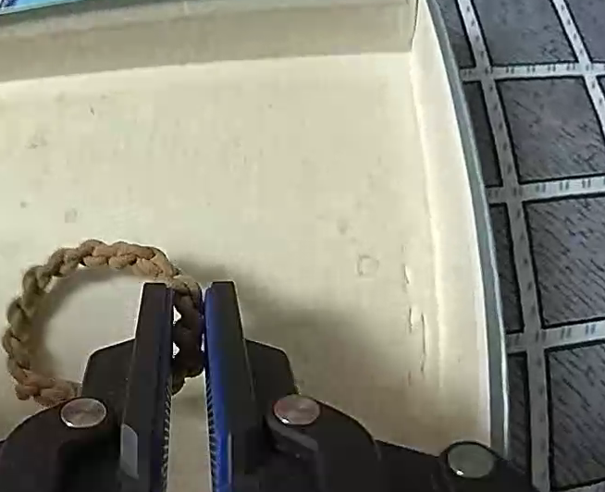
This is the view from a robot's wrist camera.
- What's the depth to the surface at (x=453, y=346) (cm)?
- About 13.8 centimetres.
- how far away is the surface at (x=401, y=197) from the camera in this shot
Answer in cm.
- 15.9 centimetres or so.
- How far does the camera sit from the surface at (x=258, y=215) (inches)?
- Depth: 6.2 inches.
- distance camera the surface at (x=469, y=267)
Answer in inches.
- That's 5.0 inches.
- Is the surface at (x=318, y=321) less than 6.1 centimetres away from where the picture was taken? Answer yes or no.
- no
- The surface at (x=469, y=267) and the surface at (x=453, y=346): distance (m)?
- ~0.022 metres
